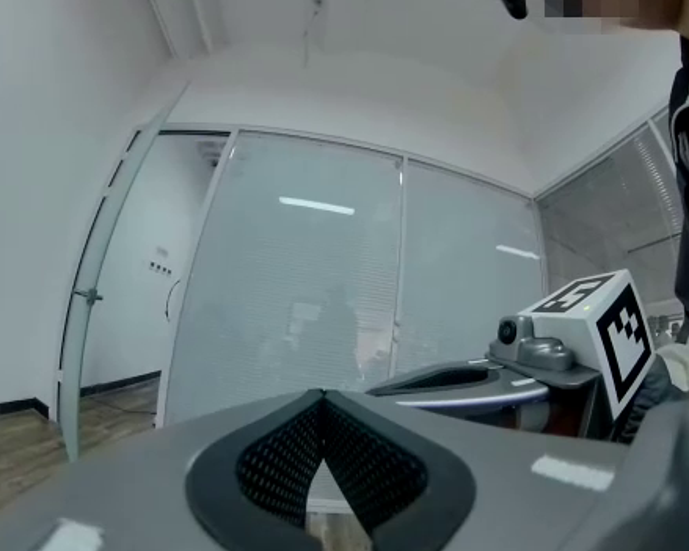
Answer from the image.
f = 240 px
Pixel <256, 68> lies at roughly 5 feet from the camera.
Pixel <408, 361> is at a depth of 4 feet.
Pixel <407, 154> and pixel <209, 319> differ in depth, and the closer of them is pixel <209, 319>.
